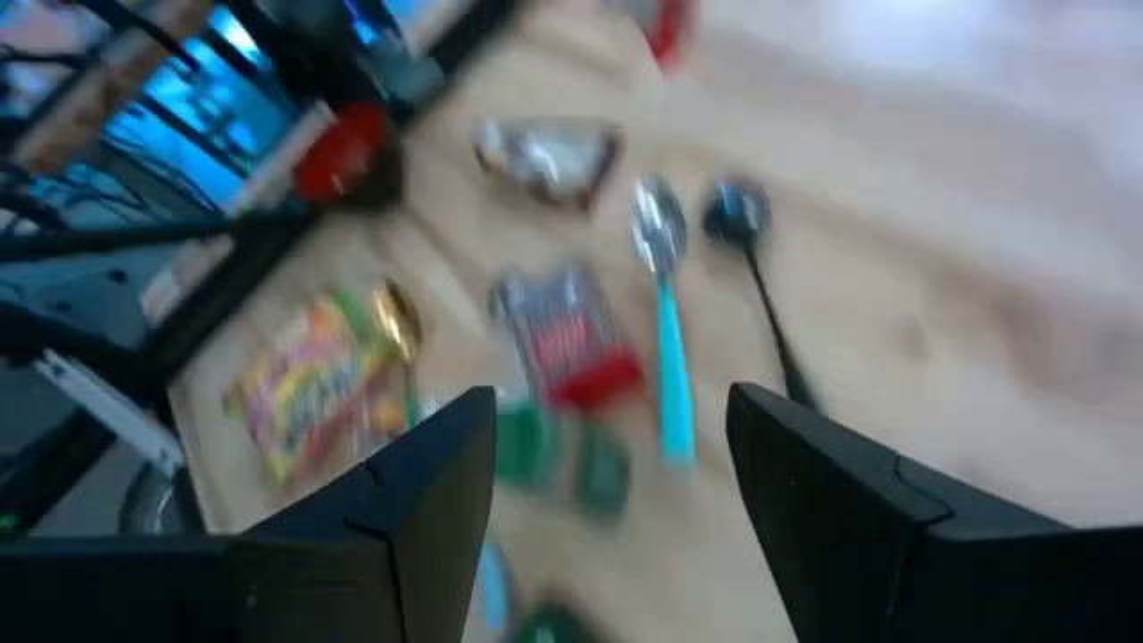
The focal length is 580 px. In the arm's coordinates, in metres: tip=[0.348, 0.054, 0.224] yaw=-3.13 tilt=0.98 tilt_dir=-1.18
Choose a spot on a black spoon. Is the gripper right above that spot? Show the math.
Black spoon: pixel (736, 211)
Where the gripper would land: (819, 563)
Offset right in the picture ≈ -0.008 m
Offset up in the picture ≈ 0.215 m
Picture right, in the arm's axes = (cos(yaw), sin(yaw)) = (cos(-3.13), sin(-3.13)) = (-1.000, -0.012)
Picture up, in the arm's axes = (-sin(yaw), cos(yaw)) = (0.012, -1.000)
Move = offset right · picture right + offset up · picture up = -0.008 · (-1.000, -0.012) + 0.215 · (0.012, -1.000) = (0.011, -0.215) m
Target = tip + move = (0.348, 0.054) + (0.011, -0.215) = (0.359, -0.161) m
Length of the move = √(0.011² + (-0.215)²) = 0.215 m
Lined up (within 0.02 m)? 0.215 ≥ 0.02, so no
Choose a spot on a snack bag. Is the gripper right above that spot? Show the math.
Snack bag: pixel (304, 392)
Where the gripper would land: (819, 563)
Offset right in the picture ≈ -0.334 m
Offset up in the picture ≈ 0.132 m
Picture right, in the arm's axes = (cos(yaw), sin(yaw)) = (cos(-3.13), sin(-3.13)) = (-1.000, -0.012)
Picture up, in the arm's axes = (-sin(yaw), cos(yaw)) = (0.012, -1.000)
Move = offset right · picture right + offset up · picture up = -0.334 · (-1.000, -0.012) + 0.132 · (0.012, -1.000) = (0.336, -0.128) m
Target = tip + move = (0.348, 0.054) + (0.336, -0.128) = (0.684, -0.074) m
Length of the move = √(0.336² + (-0.128)²) = 0.360 m
Lined up (within 0.02 m)? 0.360 ≥ 0.02, so no
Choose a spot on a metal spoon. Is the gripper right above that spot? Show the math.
Metal spoon: pixel (656, 222)
Where the gripper would land: (819, 563)
Offset right in the picture ≈ -0.061 m
Offset up in the picture ≈ 0.223 m
Picture right, in the arm's axes = (cos(yaw), sin(yaw)) = (cos(-3.13), sin(-3.13)) = (-1.000, -0.012)
Picture up, in the arm's axes = (-sin(yaw), cos(yaw)) = (0.012, -1.000)
Move = offset right · picture right + offset up · picture up = -0.061 · (-1.000, -0.012) + 0.223 · (0.012, -1.000) = (0.064, -0.222) m
Target = tip + move = (0.348, 0.054) + (0.064, -0.222) = (0.412, -0.168) m
Length of the move = √(0.064² + (-0.222)²) = 0.231 m
Lined up (within 0.02 m)? 0.231 ≥ 0.02, so no
